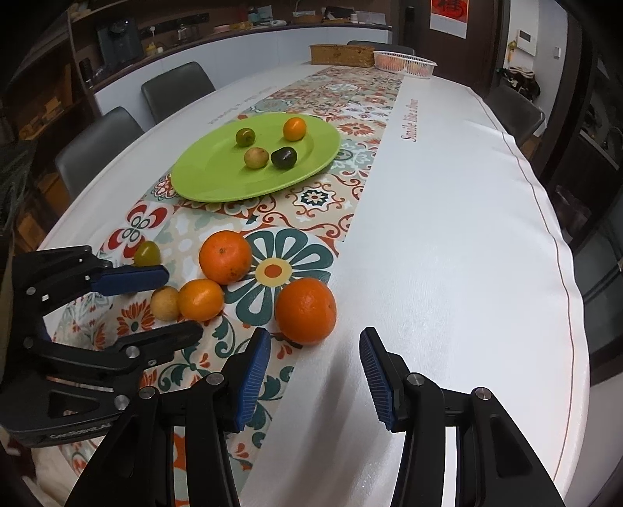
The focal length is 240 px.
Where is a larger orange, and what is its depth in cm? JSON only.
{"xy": [306, 312], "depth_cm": 12.9}
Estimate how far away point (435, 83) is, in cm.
60.1
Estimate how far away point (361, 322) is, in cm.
15.9
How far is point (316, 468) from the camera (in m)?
0.11
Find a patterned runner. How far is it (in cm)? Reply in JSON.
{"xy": [295, 229], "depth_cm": 20.7}
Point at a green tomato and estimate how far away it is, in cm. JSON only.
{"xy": [148, 252], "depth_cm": 17.7}
